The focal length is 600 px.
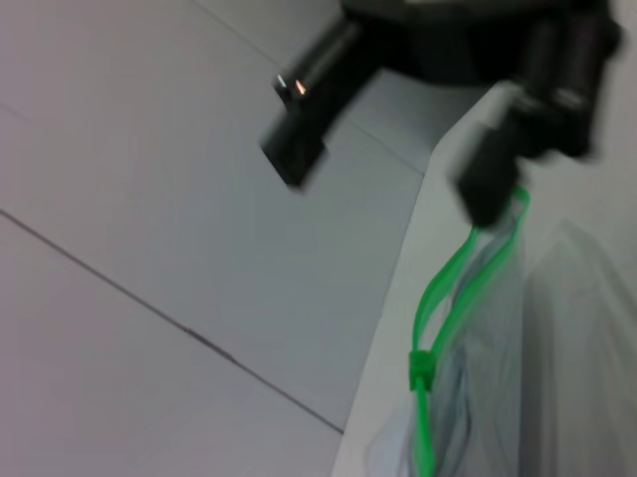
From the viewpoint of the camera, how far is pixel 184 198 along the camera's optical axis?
0.593 meters

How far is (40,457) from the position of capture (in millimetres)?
422

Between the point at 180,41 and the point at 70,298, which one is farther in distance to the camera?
the point at 180,41

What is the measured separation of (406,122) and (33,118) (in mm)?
495

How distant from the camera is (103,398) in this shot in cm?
46.2

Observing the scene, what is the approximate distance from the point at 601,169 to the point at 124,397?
0.388m

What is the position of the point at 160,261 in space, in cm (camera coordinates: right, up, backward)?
(-13.5, -1.9, -54.4)

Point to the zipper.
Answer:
[445, 288]

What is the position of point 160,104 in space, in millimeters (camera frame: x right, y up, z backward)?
(-158, 143, -637)

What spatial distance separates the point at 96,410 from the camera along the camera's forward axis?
0.455m

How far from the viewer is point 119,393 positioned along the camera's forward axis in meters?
0.470

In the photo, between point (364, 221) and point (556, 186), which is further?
point (364, 221)

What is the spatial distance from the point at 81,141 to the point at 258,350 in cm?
25.4

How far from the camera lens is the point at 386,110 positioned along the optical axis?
0.848m

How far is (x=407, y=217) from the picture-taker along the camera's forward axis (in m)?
0.755

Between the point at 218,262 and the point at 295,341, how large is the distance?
0.341 ft

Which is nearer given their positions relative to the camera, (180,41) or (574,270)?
(574,270)

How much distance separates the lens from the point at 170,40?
0.693 meters

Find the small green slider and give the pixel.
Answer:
(422, 370)
